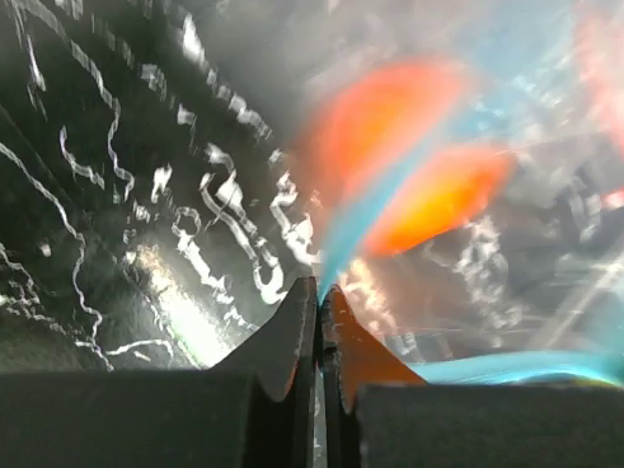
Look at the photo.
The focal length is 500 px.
Along the camera's viewing axis, the light blue zipper near [352, 239] is 393 millimetres out.
From where the picture was taken, the spot at pixel [59, 192] is about 307 millimetres away.
Of the spot at pixel [417, 155] and the spot at pixel [167, 66], nearest the camera position is the spot at pixel [167, 66].
Of the spot at pixel [173, 34] and the spot at pixel [384, 195], the one nearer the lens is the spot at pixel [173, 34].
